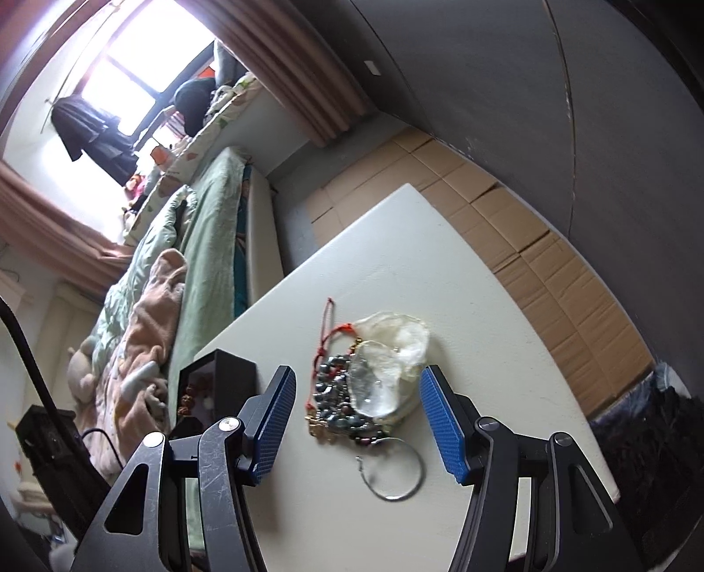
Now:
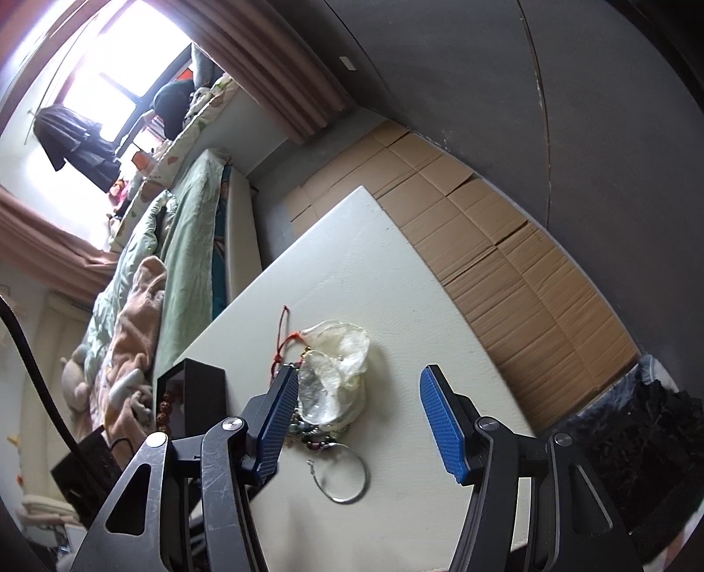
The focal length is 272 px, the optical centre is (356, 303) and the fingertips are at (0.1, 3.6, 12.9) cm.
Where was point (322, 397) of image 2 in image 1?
[375, 389]
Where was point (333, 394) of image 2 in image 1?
[392, 385]
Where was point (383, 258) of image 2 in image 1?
[437, 253]
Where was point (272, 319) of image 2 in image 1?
[314, 312]
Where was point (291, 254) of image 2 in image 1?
[334, 248]
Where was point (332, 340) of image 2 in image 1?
[387, 332]
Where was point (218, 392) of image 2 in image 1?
[248, 386]
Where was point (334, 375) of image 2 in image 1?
[393, 365]
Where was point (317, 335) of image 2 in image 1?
[371, 326]
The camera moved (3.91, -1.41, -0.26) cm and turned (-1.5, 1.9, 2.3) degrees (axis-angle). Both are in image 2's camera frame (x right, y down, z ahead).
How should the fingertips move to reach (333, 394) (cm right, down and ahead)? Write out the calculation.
Match in image 1: (392, 385)
Lens distortion: small
With the camera's turn undone = (392, 385) rotated by (1.5, -1.9, -2.3) degrees = (386, 376)
Parallax in x = 386 − 333 = 53 px
Pixels from centre = 386 − 356 = 30 px
Depth = (focal length × move right − pixels from centre × move ahead) / parallax = (272 × 3.91 − 30 × (-0.26)) / 53 = (1063.52 − (-7.8)) / 53 = 1071.32 / 53 = 20.2 cm
Right of the camera ≈ -1.8 cm
Down from the camera ≈ 7.1 cm
From the fingertips = (right, down, depth) − fingertips = (-1.8, 7.1, 20.2) − (0.1, 3.6, 12.9) = (-1.9, 3.5, 7.3) cm
Would closing now pinch that exact spot? no
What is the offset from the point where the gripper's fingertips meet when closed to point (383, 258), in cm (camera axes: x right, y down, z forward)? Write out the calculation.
Match in image 1: (437, 253)
Lens distortion: too large to triangulate
Depth ≈ 23.9 cm
Right of the camera = (x − centre x) × depth / focal length = (383 − 356) × 23.9 / 272 = 2.4 cm
Down from the camera = (y − centre y) × depth / focal length = (258 − 303) × 23.9 / 272 = -4.0 cm
From the fingertips = (right, down, depth) − fingertips = (2.4, -4.0, 23.9) − (0.1, 3.6, 12.9) = (2.3, -7.6, 11.0) cm
Would closing now pinch that exact spot? no
